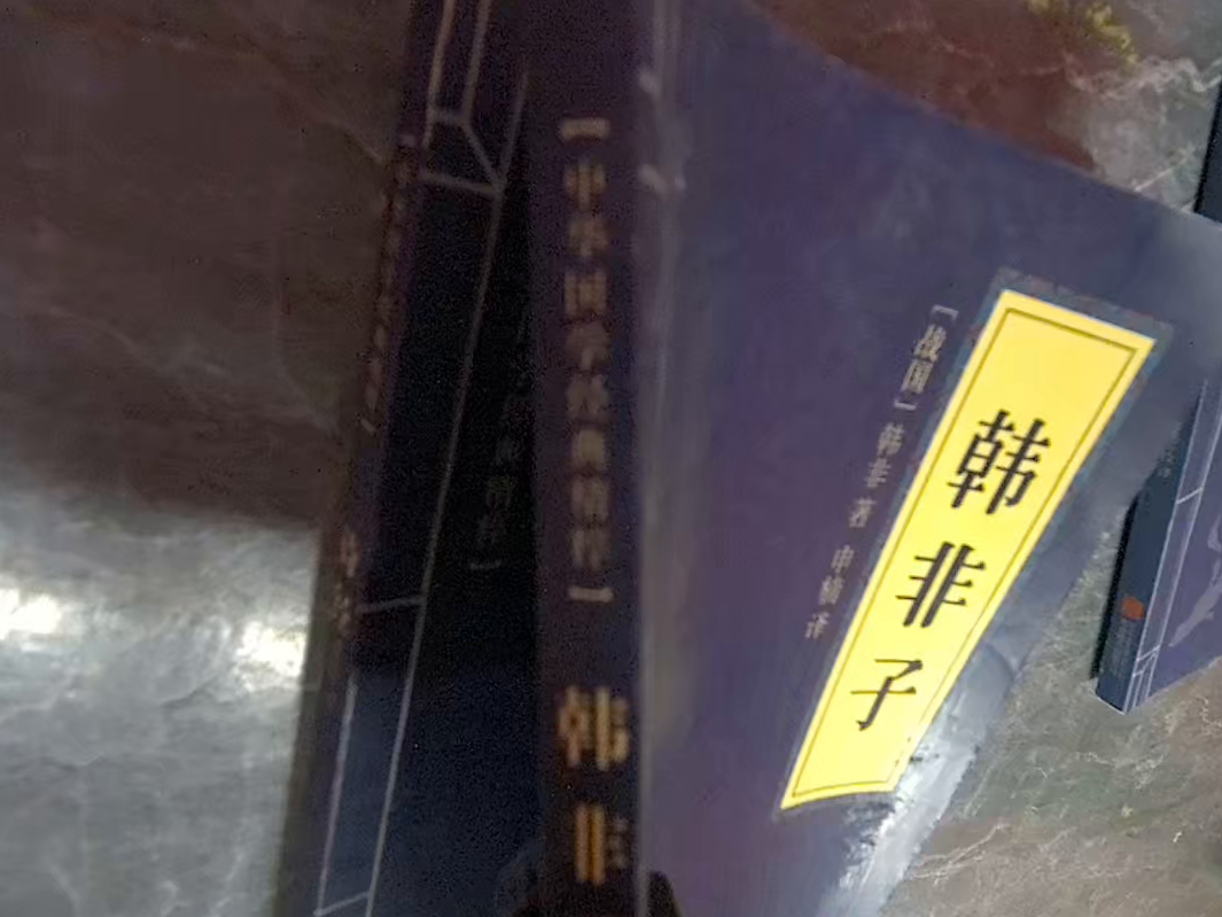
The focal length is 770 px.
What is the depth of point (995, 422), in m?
0.118
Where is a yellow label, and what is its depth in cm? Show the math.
Pixel: (1056, 363)
Opposite edges: (845, 794), (1080, 312)
Span in pixels = √((1080 - 845)² + (794 - 312)²) = 536 px
Actual span ≈ 8.9 cm
Distance = focal length · actual span / span in pixels = 770 · 8.9 / 536 = 12.8 cm
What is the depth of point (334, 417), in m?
0.101
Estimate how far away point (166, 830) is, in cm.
11.5
